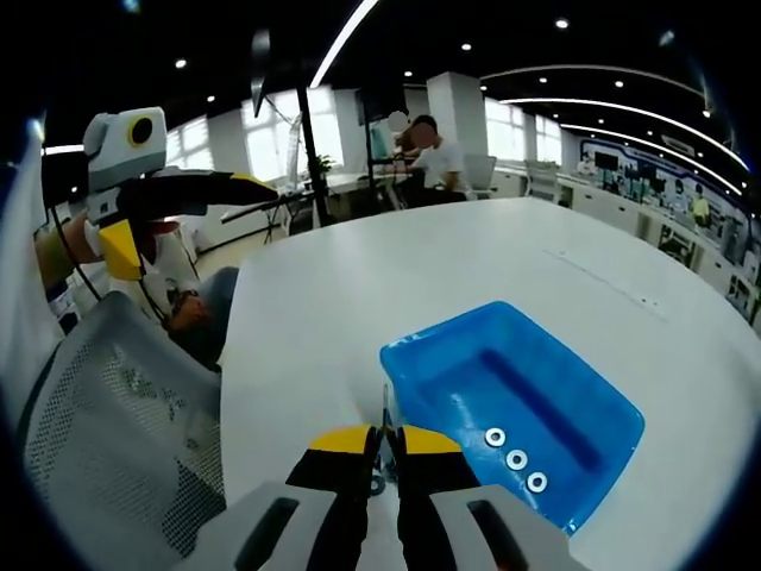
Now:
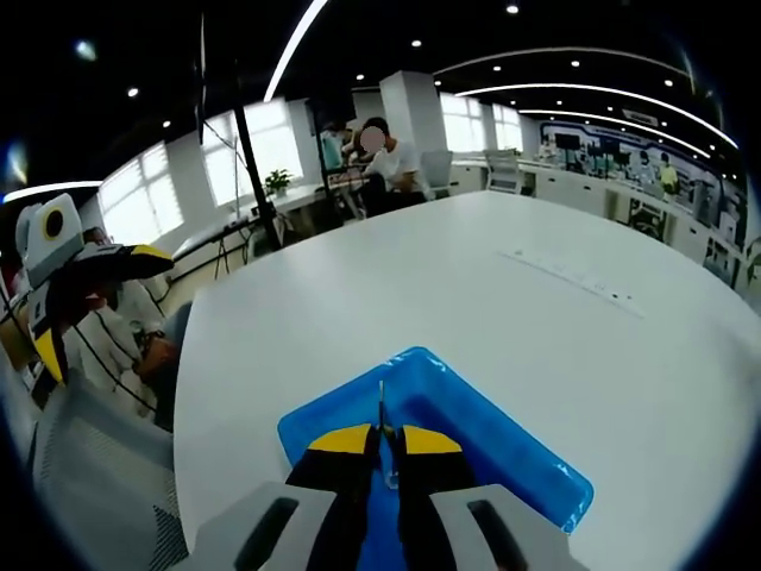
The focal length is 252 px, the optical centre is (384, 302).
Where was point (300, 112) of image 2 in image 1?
[347, 101]
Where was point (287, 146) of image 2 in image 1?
[331, 134]
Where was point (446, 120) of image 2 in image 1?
[489, 126]
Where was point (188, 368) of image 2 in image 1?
[239, 318]
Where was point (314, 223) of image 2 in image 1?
[352, 210]
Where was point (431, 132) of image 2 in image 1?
[473, 136]
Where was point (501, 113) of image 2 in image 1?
[543, 125]
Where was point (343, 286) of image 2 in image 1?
[403, 260]
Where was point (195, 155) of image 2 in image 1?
[236, 132]
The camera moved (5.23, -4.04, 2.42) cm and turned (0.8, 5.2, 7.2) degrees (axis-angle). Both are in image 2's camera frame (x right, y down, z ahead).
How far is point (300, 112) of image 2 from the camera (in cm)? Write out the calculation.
Match in image 1: (347, 101)
Lens distortion: too large to triangulate
Depth by eye: about 312.1 cm
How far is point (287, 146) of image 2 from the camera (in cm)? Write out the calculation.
Match in image 1: (331, 134)
Lens distortion: too large to triangulate
Depth by eye: about 330.4 cm
